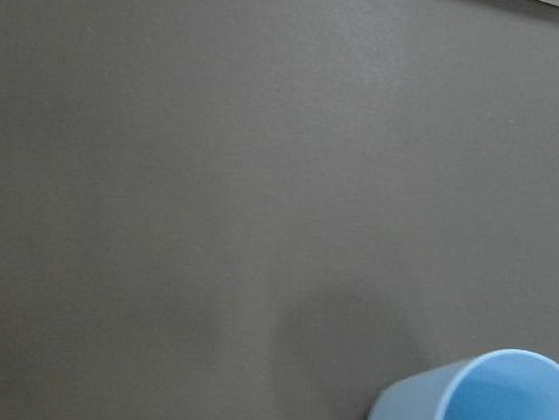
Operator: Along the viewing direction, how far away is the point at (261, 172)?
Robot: Around 295 millimeters
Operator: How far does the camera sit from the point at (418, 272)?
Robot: Around 304 millimeters
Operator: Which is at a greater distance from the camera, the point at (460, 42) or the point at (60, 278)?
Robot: The point at (460, 42)
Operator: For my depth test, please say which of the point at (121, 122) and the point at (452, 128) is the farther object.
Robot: The point at (452, 128)
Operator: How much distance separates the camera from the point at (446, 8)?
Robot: Around 359 millimeters
